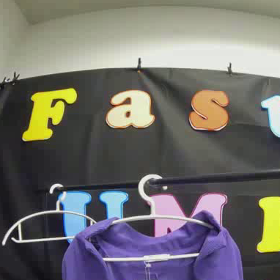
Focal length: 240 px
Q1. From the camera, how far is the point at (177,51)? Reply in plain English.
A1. The point at (177,51) sits about 1490 millimeters away.

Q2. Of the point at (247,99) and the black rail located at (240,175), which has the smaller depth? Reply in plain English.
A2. Closer: the black rail located at (240,175)

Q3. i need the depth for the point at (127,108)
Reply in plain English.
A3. I'd say 1128 millimeters.

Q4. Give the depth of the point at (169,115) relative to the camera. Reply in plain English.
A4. 1103 millimeters, roughly.

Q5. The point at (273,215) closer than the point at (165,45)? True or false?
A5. True.

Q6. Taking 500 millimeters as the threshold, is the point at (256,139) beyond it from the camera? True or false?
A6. True.

